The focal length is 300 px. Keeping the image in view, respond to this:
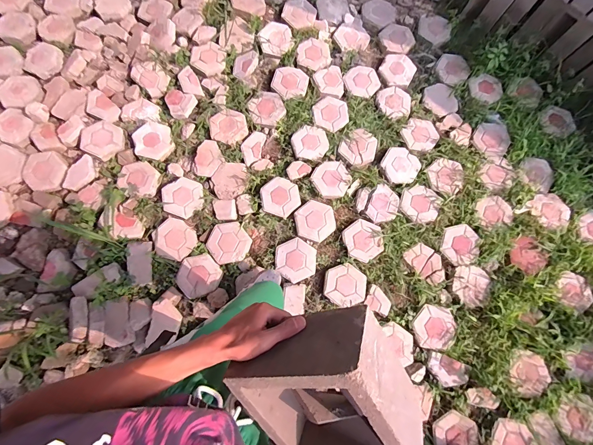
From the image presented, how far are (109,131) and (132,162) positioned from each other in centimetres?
22.3

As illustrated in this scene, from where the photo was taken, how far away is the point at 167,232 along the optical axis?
1490mm

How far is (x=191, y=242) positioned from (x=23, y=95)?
118.5cm

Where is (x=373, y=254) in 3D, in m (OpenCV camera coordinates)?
(0.383, 0.159, 1.491)

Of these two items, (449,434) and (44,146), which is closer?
(449,434)

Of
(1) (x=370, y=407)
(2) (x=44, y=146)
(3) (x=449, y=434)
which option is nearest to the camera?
(1) (x=370, y=407)

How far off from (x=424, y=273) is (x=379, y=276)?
0.727 feet

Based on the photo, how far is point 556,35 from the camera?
1.491 metres

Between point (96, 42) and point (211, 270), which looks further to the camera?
point (96, 42)

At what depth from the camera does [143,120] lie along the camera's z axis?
162.4 cm

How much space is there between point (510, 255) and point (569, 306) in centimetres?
35.2

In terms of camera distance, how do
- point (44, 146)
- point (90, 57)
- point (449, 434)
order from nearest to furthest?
point (449, 434) → point (44, 146) → point (90, 57)

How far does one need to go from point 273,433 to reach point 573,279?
1711 millimetres

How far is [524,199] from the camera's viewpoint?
1.515 metres

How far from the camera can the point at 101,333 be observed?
130.5 centimetres

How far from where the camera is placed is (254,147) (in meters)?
1.623

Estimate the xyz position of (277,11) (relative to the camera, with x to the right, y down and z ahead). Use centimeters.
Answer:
(-11.4, -125.0, 176.7)

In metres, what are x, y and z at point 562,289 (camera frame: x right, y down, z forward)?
(1.285, 0.322, 1.442)

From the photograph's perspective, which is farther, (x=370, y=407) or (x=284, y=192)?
(x=284, y=192)

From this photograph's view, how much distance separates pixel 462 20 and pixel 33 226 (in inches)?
99.65

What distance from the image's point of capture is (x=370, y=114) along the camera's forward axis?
165.7 cm

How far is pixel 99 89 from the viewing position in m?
1.623

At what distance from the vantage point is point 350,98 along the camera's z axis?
1677 mm
